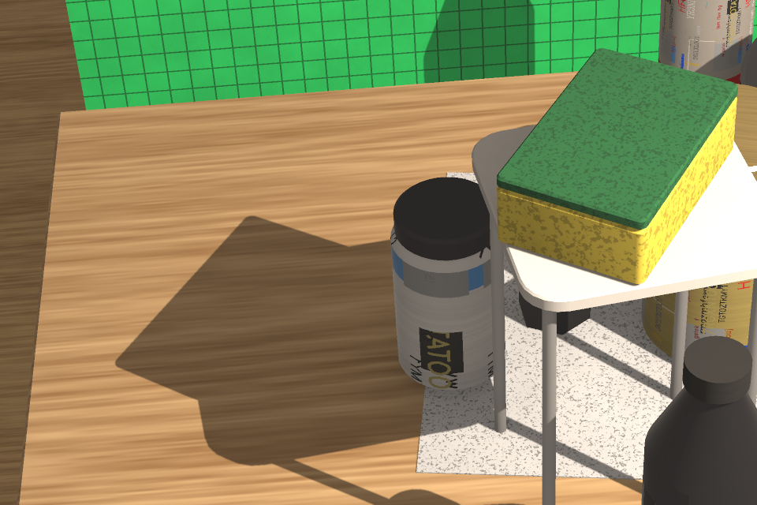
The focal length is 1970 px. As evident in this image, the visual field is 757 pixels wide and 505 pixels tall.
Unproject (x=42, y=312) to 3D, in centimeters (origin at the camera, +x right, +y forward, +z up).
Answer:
(-20.5, 120.2, -3.7)

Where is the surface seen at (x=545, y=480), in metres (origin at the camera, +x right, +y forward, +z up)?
(0.083, 0.981, -0.113)

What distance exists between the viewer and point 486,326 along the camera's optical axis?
110.0 cm

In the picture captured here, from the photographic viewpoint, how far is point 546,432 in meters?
0.958

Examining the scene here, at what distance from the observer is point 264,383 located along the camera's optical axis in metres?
1.145

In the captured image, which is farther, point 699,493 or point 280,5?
point 280,5

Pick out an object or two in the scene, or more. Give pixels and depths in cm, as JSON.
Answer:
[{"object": "jar", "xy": [443, 283], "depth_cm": 107.0}]

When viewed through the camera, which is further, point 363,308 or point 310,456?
point 363,308

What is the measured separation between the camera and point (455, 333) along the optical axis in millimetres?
1095

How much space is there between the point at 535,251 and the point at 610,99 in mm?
85

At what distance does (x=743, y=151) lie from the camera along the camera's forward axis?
3.429 ft

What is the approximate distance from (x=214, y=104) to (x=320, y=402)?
302 mm

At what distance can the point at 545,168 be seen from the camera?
0.898 metres

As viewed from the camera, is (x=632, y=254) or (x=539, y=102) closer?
(x=632, y=254)

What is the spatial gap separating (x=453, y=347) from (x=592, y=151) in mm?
227

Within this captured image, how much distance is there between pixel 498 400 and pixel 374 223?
0.201 meters

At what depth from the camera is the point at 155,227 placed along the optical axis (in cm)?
125.7

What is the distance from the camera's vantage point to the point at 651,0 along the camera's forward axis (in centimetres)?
154.1
